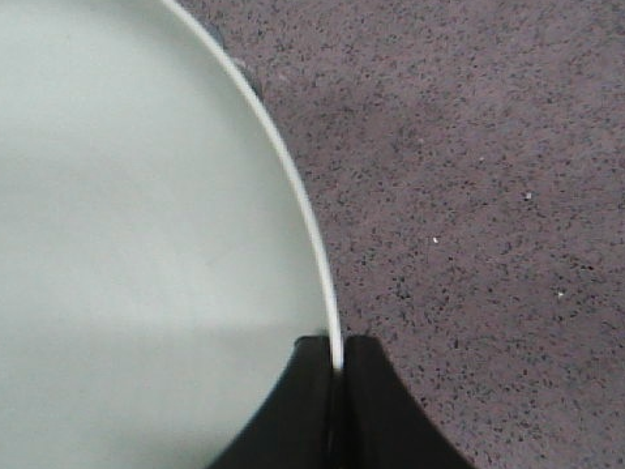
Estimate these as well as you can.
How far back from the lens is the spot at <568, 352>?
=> From the lens, the spot at <568, 352> is about 31.2 centimeters away.
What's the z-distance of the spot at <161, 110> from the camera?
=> Looking through the camera, the spot at <161, 110> is about 14.7 centimeters away.
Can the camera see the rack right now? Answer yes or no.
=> no
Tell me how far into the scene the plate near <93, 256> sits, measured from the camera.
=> The picture puts the plate near <93, 256> at a depth of 15.8 centimeters.
